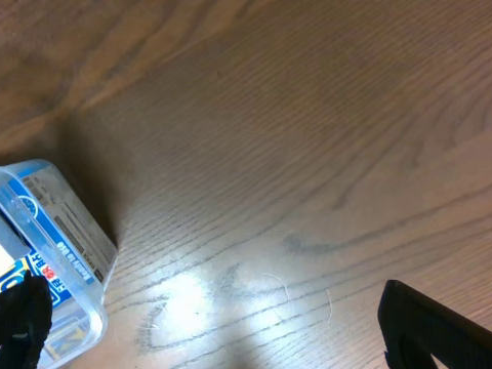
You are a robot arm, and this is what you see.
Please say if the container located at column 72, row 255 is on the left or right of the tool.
left

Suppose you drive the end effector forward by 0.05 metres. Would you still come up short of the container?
Yes.

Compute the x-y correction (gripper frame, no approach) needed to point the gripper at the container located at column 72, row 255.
Left by 0.094 metres and down by 0.062 metres.

